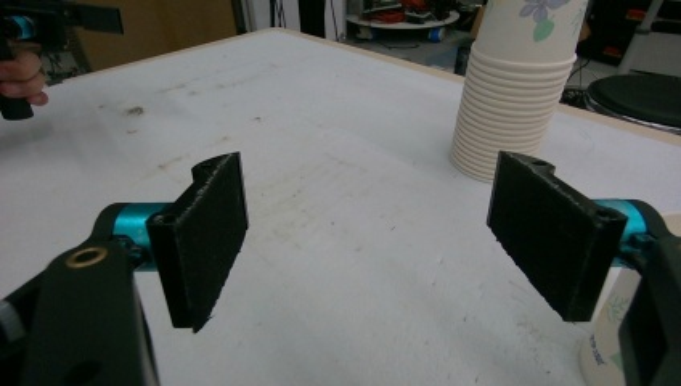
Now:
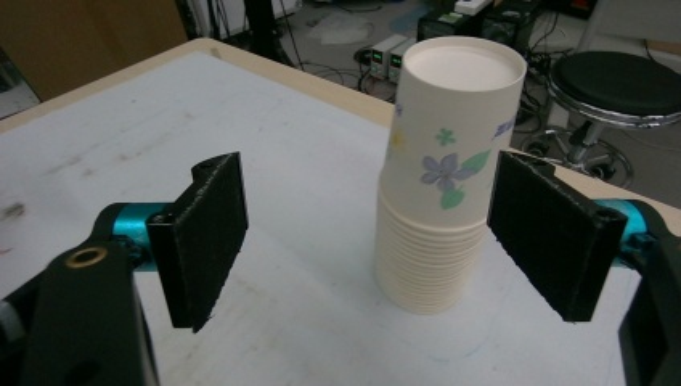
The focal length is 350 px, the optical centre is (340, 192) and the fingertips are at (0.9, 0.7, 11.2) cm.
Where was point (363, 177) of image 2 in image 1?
[432, 106]
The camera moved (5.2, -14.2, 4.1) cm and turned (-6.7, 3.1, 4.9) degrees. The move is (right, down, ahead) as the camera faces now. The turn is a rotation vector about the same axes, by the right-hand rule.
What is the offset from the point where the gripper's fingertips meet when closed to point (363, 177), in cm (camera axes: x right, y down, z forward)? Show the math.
In image 1: (432, 106)
Lens distortion: small
With the camera's turn undone = (432, 106) rotated by (6.7, -3.1, -4.9) degrees = (405, 55)
Shift in y = 55 - 177 = -122 px
Pixels from centre = 55 - 192 = -137 px
Depth = (focal length * move down - pixels from centre * move ahead) / shift = (350 * (-14.2) - (-137) * 4.1) / (-122) = (-4970 - (-561.7)) / (-122) = -4408.3 / (-122) = 36.1 cm
Right of the camera = (x - centre x) * depth / focal length = (363 - 340) * 36.1 / 350 = 2.4 cm
Down from the camera = (y - centre y) * depth / focal length = (177 - 192) * 36.1 / 350 = -1.5 cm
Offset = (right, down, depth) - fingertips = (2.4, -1.5, 36.1) - (0.9, 0.7, 11.2) = (1.5, -2.2, 24.9) cm
Between the fingers? no
